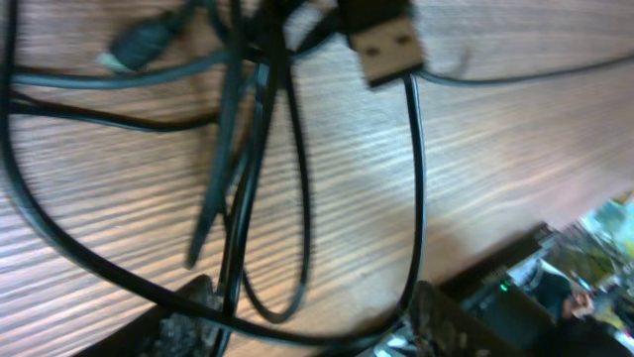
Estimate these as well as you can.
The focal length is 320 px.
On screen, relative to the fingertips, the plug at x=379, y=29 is higher.
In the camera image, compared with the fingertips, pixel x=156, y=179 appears higher.
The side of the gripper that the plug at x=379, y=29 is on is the right.
